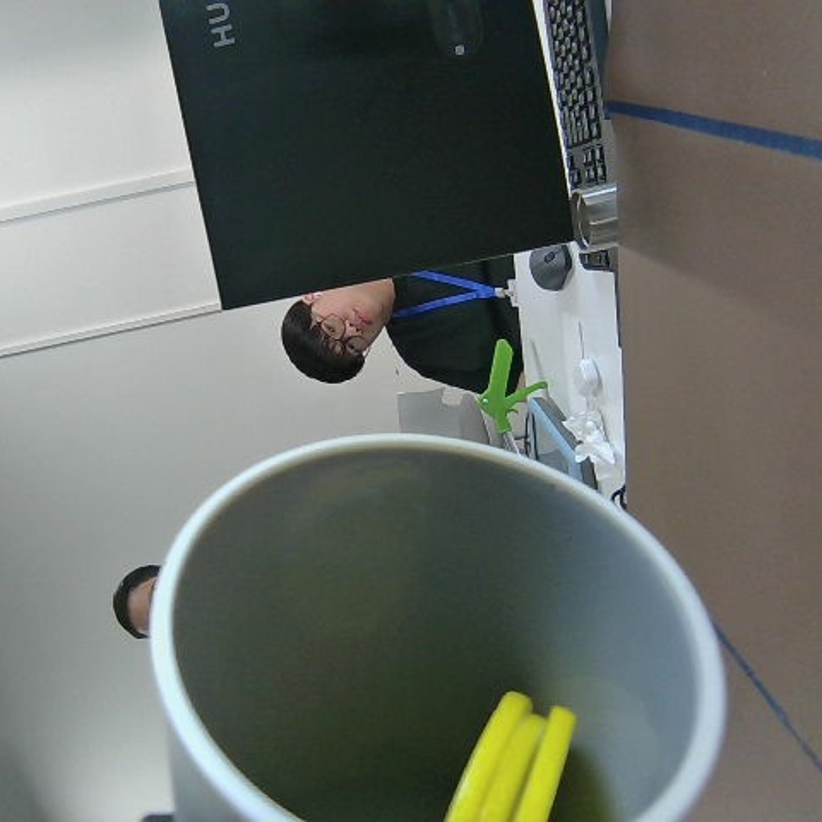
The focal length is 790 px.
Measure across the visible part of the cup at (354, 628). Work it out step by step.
Physical size ≈ 8.6 cm
Opposite edges: (153, 628), (711, 628)
Size in the image = 711 − 153 = 558 px
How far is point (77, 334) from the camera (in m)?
2.68
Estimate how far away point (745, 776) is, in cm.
65.6
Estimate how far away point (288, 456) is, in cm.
14.7
